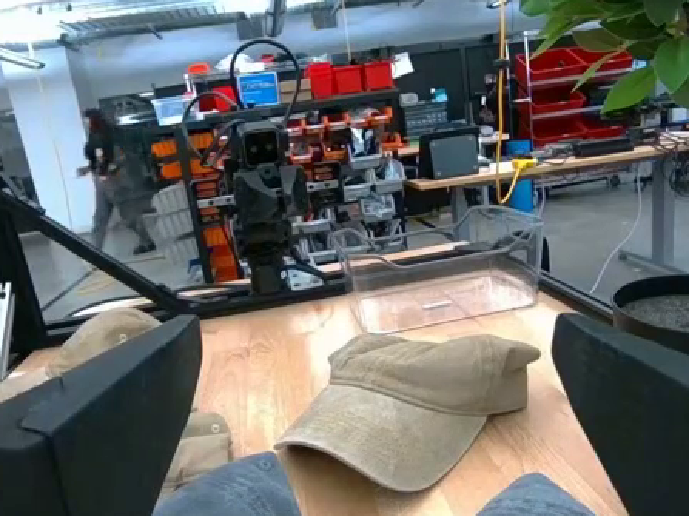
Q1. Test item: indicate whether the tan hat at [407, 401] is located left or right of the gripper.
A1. right

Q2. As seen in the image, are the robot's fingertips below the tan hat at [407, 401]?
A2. no

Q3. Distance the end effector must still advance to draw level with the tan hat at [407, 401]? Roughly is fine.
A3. 22 cm

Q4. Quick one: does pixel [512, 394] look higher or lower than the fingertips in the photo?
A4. lower

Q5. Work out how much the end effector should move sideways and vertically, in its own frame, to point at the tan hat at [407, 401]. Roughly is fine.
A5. right 5 cm / down 19 cm

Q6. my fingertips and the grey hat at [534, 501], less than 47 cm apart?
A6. yes

